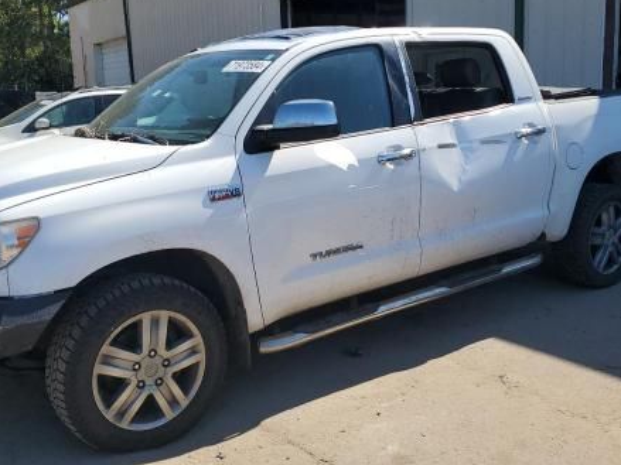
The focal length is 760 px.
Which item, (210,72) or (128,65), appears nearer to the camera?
(210,72)

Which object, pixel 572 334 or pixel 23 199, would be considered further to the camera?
pixel 572 334

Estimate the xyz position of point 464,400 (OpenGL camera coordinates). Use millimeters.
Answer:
(843, -922, -4193)

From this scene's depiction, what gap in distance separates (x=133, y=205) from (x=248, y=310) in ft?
2.74

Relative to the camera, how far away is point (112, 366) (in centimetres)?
357

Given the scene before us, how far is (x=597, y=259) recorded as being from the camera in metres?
5.90

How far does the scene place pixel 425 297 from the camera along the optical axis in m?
4.70

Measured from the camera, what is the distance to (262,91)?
160 inches

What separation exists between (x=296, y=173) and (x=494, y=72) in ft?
6.66

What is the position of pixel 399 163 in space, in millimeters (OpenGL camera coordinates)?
(514, 400, -4433)

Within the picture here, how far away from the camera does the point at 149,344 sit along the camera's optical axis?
3644mm

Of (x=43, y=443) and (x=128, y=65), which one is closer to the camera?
(x=43, y=443)

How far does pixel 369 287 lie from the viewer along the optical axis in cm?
448

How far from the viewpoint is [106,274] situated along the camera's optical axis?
361 cm

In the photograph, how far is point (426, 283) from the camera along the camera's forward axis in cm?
497

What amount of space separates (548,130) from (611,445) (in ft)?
7.84

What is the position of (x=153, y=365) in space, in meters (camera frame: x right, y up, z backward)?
(-0.76, -0.65, -3.68)

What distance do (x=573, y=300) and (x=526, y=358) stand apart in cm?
122

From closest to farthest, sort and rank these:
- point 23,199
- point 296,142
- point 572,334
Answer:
point 23,199 < point 296,142 < point 572,334

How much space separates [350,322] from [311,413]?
1.80 feet

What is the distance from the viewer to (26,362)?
3.64 metres

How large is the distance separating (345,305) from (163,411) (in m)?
1.30

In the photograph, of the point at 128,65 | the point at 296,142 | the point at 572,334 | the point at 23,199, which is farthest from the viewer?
the point at 128,65
